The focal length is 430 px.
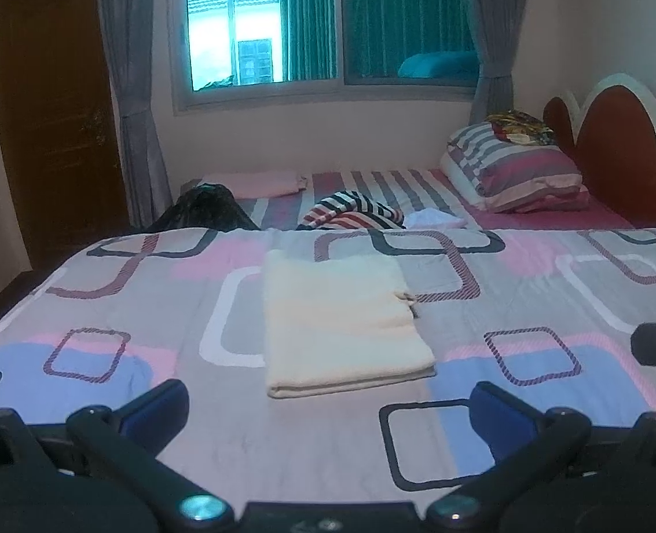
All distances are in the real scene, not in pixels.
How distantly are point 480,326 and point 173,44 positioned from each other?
7.161ft

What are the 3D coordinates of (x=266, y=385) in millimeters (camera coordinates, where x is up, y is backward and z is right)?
(-96, -338, -51)

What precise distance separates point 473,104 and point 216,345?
2.182 m

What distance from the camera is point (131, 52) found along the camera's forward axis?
1.798 m

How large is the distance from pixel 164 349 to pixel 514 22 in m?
2.370

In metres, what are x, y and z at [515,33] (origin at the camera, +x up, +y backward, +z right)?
(1.277, -1.937, 1.011)

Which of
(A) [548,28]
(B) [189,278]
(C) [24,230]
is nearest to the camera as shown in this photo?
(B) [189,278]

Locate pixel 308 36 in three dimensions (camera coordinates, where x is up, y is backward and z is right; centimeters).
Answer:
(122.5, -206.5, -10.8)

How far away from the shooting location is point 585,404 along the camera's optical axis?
32.5 cm

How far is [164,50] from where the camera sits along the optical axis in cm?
194.5

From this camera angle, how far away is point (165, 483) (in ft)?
0.206

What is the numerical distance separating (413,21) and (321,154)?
0.899 meters

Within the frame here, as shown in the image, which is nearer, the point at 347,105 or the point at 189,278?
the point at 189,278

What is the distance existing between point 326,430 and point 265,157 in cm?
205.6

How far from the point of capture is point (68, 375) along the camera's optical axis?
0.339 m

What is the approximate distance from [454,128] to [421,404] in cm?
214.6

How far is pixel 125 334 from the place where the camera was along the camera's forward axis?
0.412 meters

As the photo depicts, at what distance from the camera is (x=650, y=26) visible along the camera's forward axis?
1197 mm

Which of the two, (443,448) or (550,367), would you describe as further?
(550,367)

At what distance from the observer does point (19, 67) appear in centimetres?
181.4

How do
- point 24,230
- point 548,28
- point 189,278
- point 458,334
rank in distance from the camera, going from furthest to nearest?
point 24,230 → point 548,28 → point 189,278 → point 458,334

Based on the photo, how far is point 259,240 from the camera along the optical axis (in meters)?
0.659

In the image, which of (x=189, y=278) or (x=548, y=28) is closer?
(x=189, y=278)
